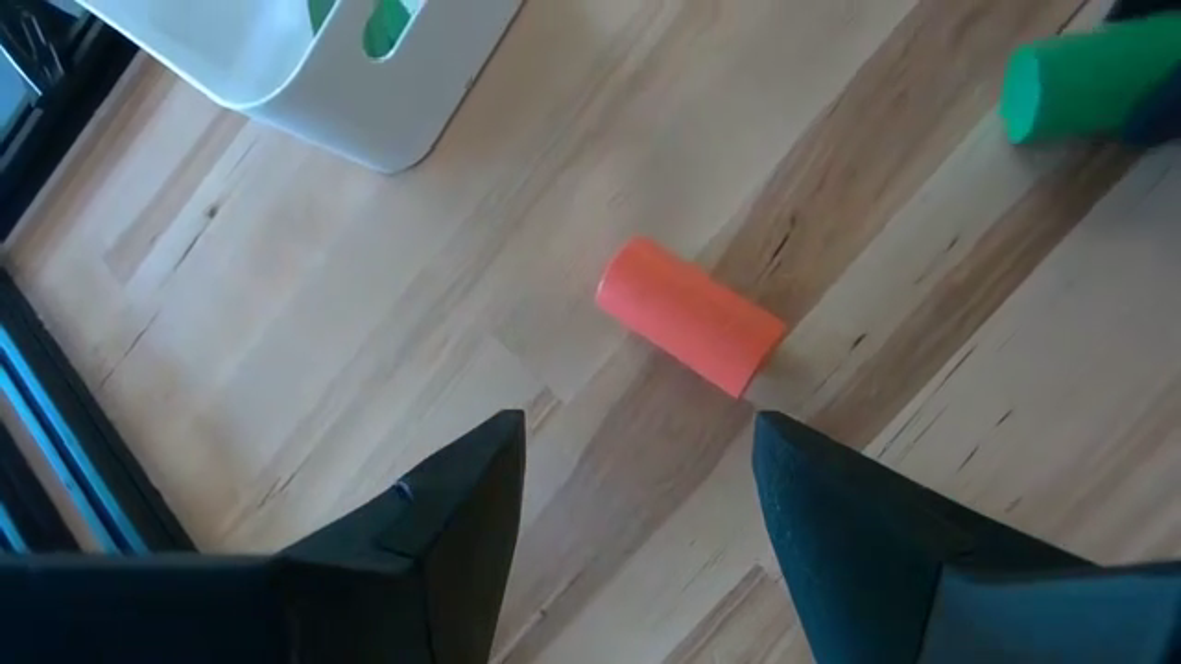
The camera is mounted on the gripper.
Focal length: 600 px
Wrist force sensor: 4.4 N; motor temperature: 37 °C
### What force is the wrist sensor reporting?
4.4 N

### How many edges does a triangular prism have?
A triangular prism has nine edges.

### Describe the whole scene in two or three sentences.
A camera looks past two dark gripper fingers at a reddish-orange cylinder lying on a pale wooden surface. A white container with a handle slot is at the top left, and a green rounded object is partly in view at the top right. Dark frame-like parts with blue highlights run along the left edge.

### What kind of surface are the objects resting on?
They are resting on a light wooden surface with visible grain and darker streaks.

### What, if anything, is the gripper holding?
The gripper isn't holding anything.

### Planning a pinch grasp on the red cylinder seen at (x=692, y=320): how wide is it in centimeters? Number only.
2.9

